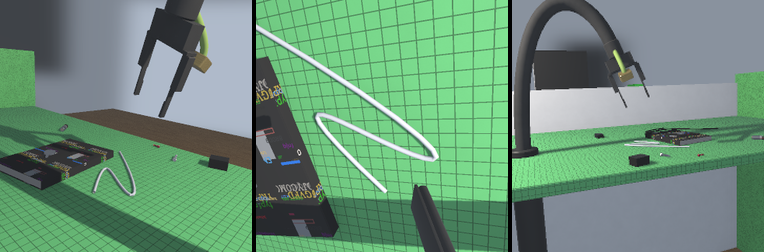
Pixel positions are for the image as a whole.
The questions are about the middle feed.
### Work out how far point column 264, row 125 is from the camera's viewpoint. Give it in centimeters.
26.9 centimeters.

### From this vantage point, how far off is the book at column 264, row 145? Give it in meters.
0.281 meters.

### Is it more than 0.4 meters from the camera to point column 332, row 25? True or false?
False.

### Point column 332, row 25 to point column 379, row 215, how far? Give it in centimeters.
20.7 centimeters.

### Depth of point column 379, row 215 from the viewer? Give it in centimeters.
29.9 centimeters.

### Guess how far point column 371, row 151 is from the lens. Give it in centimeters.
26.8 centimeters.

